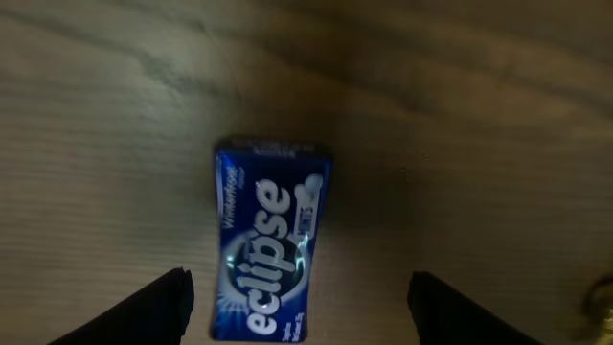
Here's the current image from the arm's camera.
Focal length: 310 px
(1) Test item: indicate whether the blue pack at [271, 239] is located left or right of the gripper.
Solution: Left
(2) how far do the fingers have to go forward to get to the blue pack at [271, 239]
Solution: 1.1 cm
